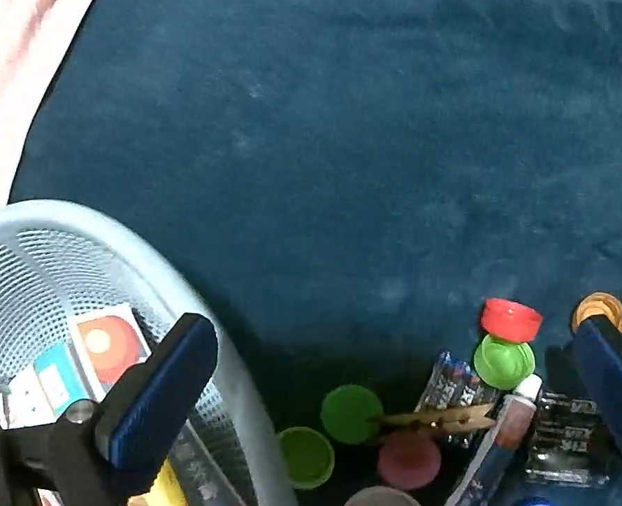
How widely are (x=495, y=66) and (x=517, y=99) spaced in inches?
1.29

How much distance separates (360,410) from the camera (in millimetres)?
191

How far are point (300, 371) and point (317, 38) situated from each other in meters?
0.232

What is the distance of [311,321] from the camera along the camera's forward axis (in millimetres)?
222

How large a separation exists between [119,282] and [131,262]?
4.4 cm

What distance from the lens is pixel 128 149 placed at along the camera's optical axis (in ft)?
0.910

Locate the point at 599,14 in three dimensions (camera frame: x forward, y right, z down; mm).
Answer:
(273, 249, -209)

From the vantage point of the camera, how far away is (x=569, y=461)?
6.69 inches

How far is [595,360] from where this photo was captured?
0.086 meters

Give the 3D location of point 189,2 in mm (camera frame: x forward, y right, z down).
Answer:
(334, -122, -219)

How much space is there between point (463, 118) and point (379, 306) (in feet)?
0.434

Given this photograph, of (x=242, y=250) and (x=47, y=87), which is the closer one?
(x=242, y=250)

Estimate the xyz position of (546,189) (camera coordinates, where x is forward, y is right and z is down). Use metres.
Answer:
(0.227, 0.139, -0.036)

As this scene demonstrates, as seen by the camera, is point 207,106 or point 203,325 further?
point 207,106

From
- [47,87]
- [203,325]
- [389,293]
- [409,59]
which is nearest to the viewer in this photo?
[203,325]

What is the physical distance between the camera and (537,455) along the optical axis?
0.576ft

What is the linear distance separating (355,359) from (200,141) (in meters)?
0.168

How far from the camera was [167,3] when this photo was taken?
1.110ft

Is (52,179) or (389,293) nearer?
(389,293)

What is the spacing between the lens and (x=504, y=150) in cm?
24.0

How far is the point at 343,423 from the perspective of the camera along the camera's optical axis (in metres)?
0.190

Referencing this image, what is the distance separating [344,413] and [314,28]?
0.267m

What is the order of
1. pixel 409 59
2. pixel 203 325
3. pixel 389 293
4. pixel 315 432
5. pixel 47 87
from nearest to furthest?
pixel 203 325 → pixel 315 432 → pixel 389 293 → pixel 409 59 → pixel 47 87
